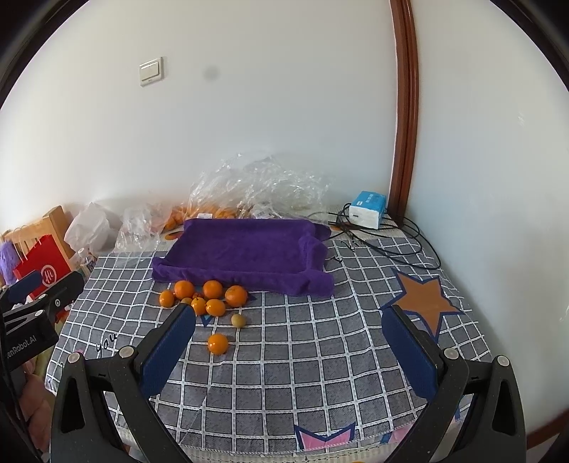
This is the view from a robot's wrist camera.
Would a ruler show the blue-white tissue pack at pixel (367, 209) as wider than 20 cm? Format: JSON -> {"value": false}
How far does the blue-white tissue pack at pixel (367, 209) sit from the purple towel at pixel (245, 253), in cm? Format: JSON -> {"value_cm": 34.3}
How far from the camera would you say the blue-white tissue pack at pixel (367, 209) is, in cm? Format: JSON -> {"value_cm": 57.2}
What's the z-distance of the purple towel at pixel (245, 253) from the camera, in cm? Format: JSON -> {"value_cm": 51.0}
